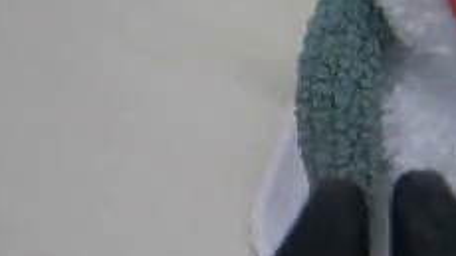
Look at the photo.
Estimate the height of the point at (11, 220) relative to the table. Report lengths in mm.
Around 0 millimeters.
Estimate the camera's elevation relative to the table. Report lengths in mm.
Around 388 millimeters.
